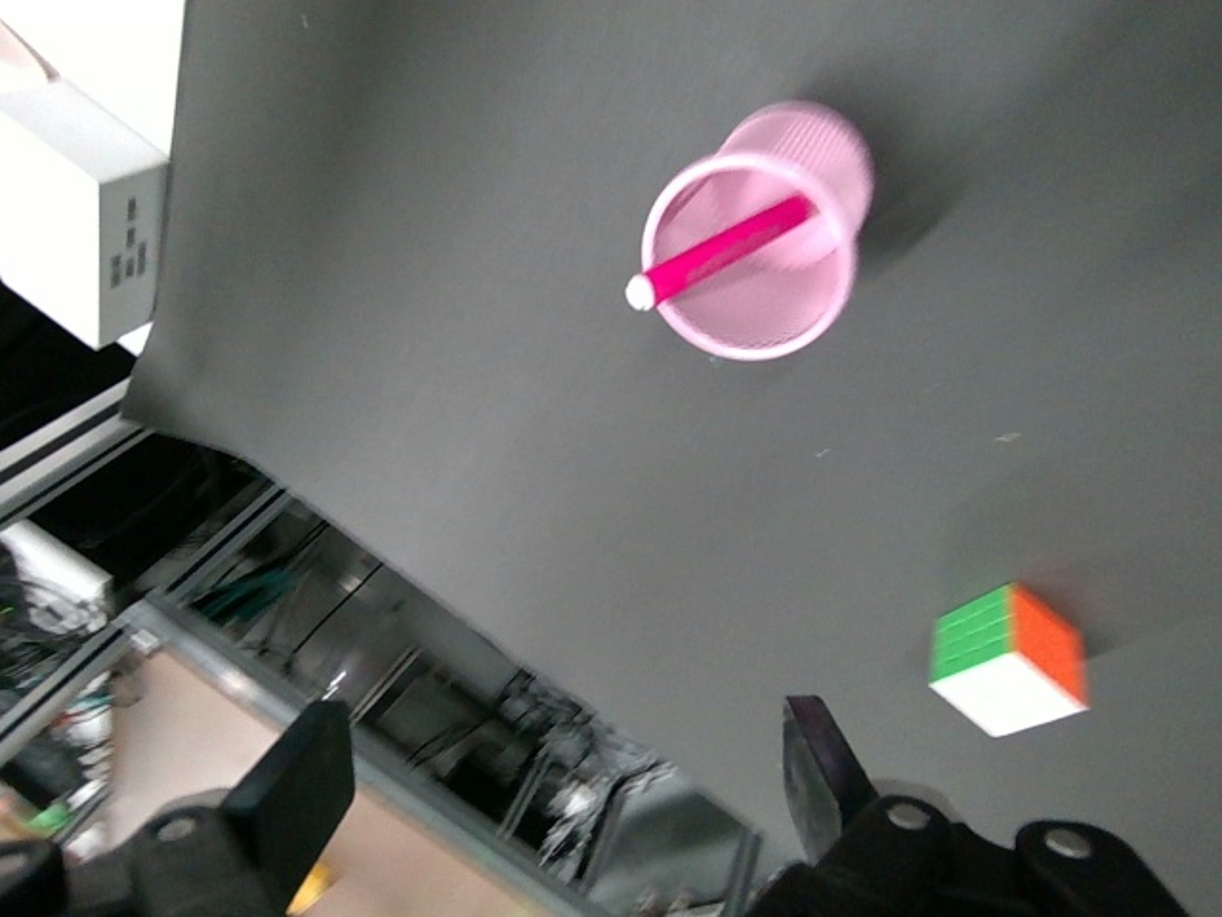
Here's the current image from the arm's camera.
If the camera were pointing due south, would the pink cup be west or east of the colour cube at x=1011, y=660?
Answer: east
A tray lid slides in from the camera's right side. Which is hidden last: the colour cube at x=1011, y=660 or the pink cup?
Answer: the pink cup
